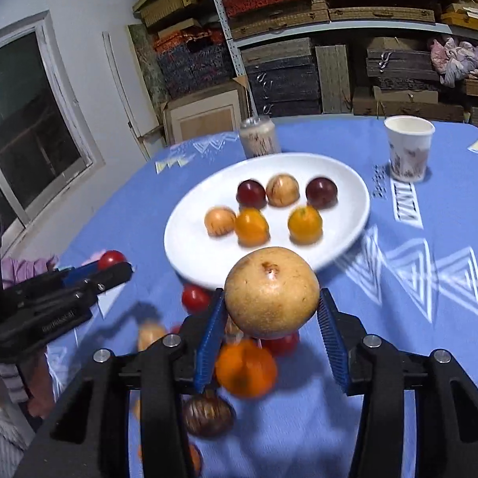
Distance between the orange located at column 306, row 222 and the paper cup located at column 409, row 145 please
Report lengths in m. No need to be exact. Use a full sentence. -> The estimated distance from the paper cup located at column 409, row 145 to the orange located at column 306, row 222 is 0.18 m.
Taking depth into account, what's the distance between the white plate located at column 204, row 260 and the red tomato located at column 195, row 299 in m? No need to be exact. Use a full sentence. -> The white plate located at column 204, row 260 and the red tomato located at column 195, row 299 are 0.06 m apart.
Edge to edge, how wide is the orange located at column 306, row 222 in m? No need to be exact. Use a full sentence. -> Side to side, the width of the orange located at column 306, row 222 is about 0.04 m.
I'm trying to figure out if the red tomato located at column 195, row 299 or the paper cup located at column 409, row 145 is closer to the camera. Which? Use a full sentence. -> Out of the red tomato located at column 195, row 299 and the paper cup located at column 409, row 145, closest to the camera is the red tomato.
